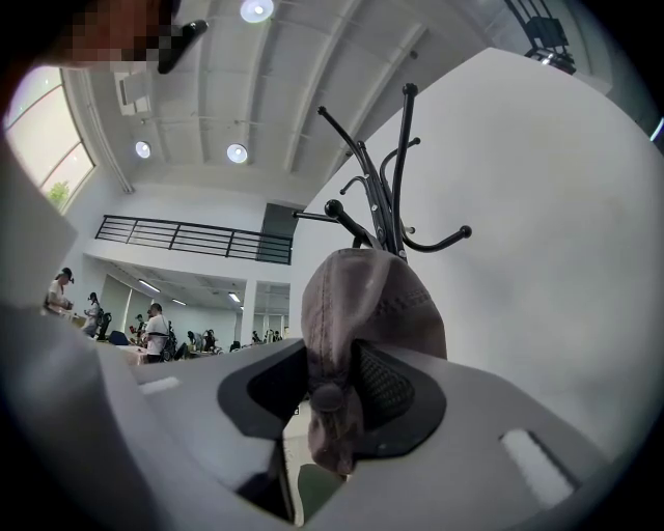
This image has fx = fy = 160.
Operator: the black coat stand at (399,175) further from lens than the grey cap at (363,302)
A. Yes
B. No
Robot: A
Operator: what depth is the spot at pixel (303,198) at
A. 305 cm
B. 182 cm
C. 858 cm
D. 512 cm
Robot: D
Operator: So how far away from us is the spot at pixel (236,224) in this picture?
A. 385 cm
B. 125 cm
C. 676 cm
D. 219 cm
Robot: A
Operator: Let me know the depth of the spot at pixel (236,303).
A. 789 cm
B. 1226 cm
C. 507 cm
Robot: C
